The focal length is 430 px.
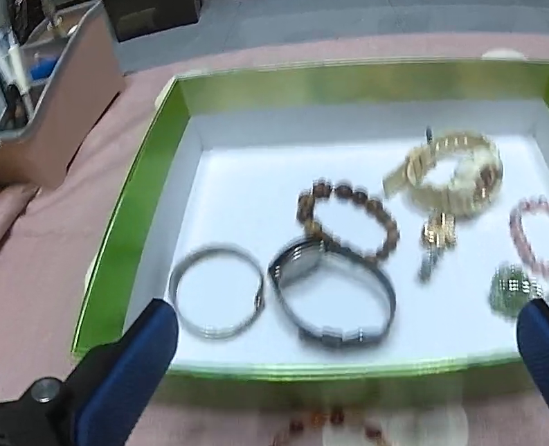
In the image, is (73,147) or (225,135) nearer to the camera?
(225,135)

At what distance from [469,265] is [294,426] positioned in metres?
0.14

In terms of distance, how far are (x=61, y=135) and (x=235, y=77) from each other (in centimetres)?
18.4

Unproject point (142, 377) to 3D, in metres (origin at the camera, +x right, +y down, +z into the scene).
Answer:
(-0.033, 0.038, 0.097)

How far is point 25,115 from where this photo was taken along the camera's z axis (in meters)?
0.33

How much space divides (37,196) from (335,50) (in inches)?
12.83

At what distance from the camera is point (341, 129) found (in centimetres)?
30.8

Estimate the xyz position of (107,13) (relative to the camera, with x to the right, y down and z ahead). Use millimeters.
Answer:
(-703, -806, 1467)

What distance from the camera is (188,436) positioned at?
8.13 inches

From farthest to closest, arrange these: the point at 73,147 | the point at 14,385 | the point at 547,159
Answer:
1. the point at 73,147
2. the point at 547,159
3. the point at 14,385

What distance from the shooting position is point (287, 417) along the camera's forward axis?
0.665 ft

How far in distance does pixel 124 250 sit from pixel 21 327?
13.2 cm

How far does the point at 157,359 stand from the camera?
106 mm

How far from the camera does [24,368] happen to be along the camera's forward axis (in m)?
0.24

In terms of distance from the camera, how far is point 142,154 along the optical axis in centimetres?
24.1

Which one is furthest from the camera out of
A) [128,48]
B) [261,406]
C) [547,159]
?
[128,48]

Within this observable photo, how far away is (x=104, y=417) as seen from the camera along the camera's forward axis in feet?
0.26

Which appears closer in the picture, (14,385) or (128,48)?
(14,385)

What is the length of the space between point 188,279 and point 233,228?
4.7cm

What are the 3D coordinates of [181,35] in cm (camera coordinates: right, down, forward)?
(-38.0, -70.1, 149.6)

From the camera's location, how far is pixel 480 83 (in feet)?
0.86

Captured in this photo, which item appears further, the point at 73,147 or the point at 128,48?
the point at 128,48

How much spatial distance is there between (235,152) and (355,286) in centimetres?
15.0
